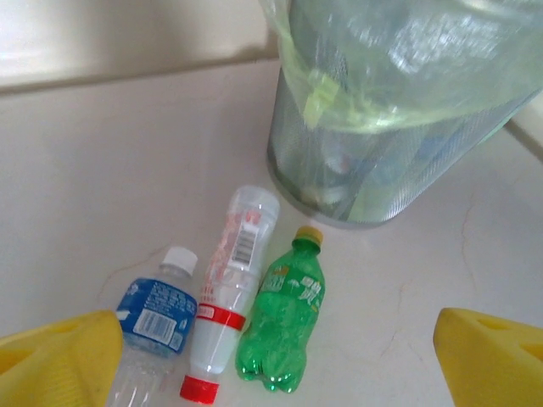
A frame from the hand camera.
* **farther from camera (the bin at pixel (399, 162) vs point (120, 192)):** Point (120, 192)
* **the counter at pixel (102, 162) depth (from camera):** 408 mm
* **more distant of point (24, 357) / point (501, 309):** Point (501, 309)
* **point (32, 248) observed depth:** 334 mm
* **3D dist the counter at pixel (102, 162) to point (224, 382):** 291 mm
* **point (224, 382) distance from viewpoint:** 300 mm
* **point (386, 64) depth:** 214 mm
